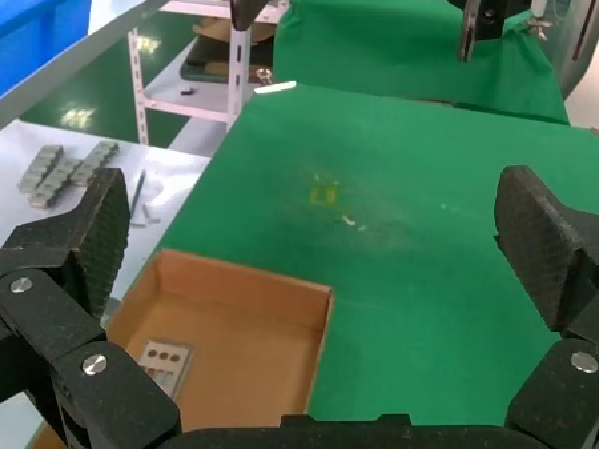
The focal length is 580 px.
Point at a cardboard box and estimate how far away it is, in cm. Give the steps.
Location: (250, 320)
Edge pixels: (110, 322), (316, 372)
Size in the image = √((316 − 110)² + (372 − 322)²) = 212 px
True size ≈ 19.3 cm
Distance from the camera = focal length × true size ÷ size in the image = 580 × 19.3 ÷ 212 = 52.8 cm
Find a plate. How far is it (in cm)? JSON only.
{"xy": [164, 364], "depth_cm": 52.2}
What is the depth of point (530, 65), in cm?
135.9
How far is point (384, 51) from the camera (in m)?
1.444
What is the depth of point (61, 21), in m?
0.408
